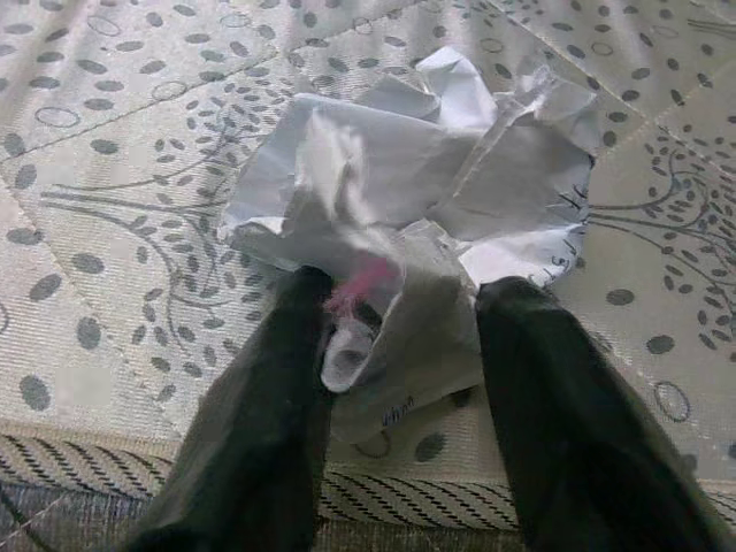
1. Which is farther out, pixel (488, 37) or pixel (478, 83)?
Pixel (488, 37).
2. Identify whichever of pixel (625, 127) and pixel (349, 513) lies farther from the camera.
Pixel (625, 127).
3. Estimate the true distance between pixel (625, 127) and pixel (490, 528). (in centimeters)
14.8 cm.
